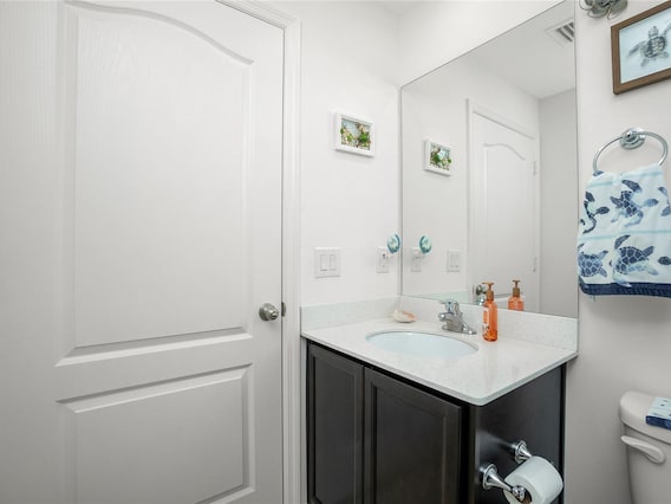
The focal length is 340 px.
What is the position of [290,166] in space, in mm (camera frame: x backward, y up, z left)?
(-1430, 358, 188)

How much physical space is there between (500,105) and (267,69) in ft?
3.26

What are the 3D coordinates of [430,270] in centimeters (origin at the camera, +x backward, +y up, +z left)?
(-174, -10, -49)

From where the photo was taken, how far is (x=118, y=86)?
1106mm

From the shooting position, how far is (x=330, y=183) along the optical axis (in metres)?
1.56

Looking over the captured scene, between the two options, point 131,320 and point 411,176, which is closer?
point 131,320

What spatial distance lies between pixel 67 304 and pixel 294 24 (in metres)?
1.35

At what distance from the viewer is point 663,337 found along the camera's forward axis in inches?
38.4

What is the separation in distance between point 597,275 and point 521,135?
2.12 feet

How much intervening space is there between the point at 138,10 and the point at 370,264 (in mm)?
1315

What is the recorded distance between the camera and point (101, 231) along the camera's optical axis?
1084mm

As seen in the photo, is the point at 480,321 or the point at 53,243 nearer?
the point at 53,243

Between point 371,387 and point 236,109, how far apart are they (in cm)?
113

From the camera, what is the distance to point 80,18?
1.06m

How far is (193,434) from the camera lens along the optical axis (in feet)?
4.05

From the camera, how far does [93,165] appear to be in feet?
3.53

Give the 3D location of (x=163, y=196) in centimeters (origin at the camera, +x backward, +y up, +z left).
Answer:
(-118, 19, 58)

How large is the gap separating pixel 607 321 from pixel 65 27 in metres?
1.91

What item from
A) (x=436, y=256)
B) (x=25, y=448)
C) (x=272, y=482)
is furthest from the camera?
(x=436, y=256)

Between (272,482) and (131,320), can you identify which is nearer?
(131,320)

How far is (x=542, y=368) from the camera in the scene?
1004mm

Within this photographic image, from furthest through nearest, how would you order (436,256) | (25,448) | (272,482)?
(436,256)
(272,482)
(25,448)

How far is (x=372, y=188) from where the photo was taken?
171 cm
